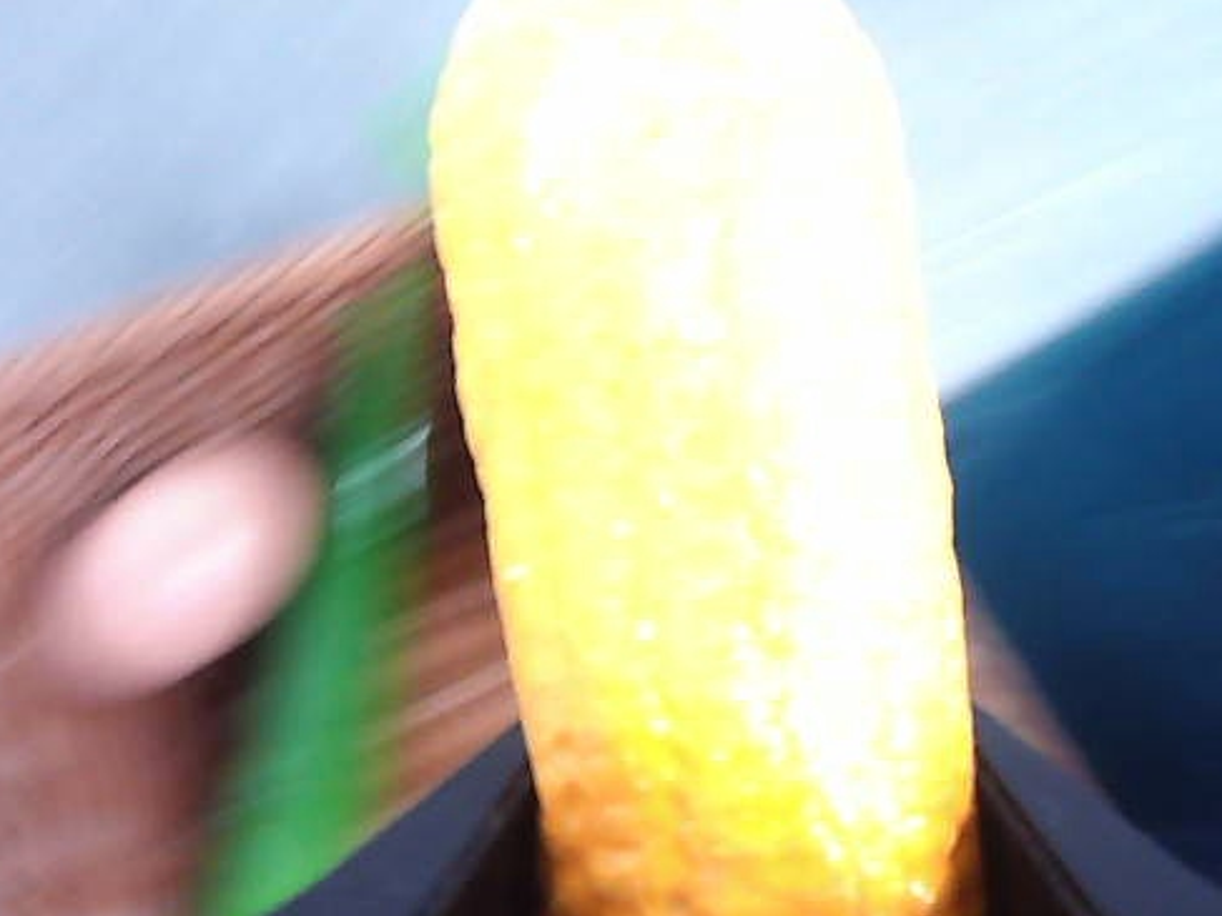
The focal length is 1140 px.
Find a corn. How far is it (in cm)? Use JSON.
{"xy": [671, 176], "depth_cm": 8.8}
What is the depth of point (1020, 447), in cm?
34.9
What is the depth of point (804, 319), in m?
0.09
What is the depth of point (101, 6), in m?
0.38
